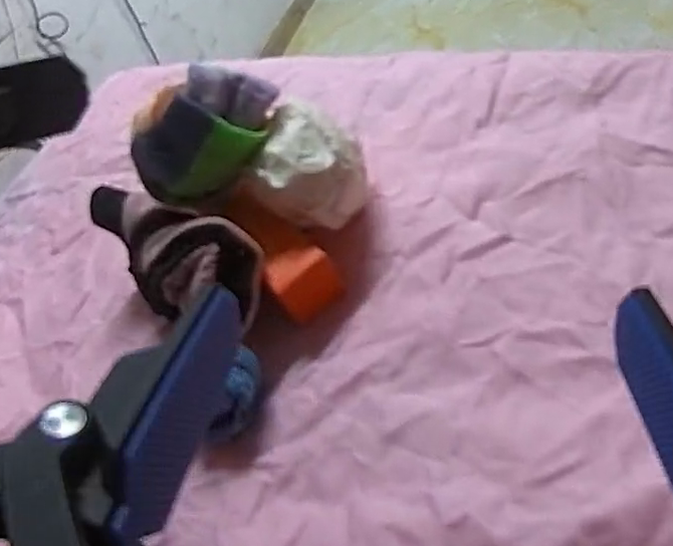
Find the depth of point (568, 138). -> approx. 241 mm
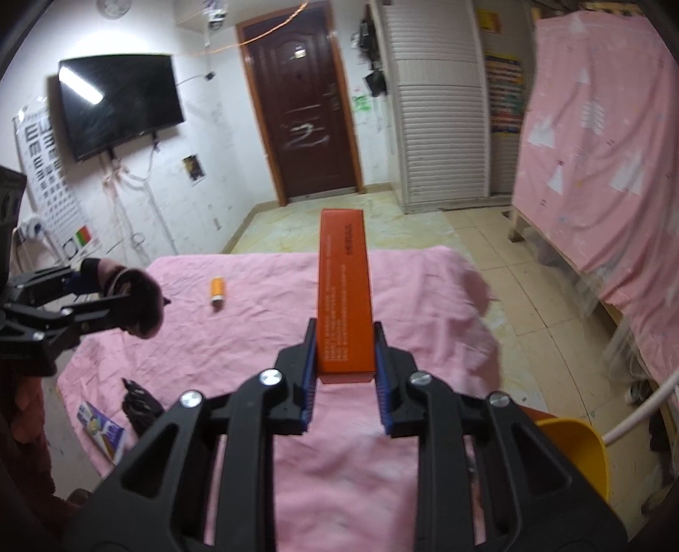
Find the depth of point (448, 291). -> approx. 260 mm
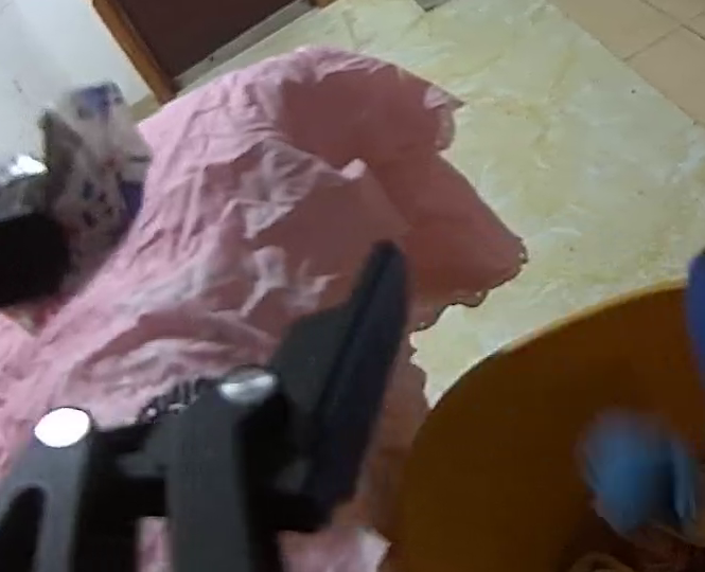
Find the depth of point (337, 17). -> approx. 2427 mm
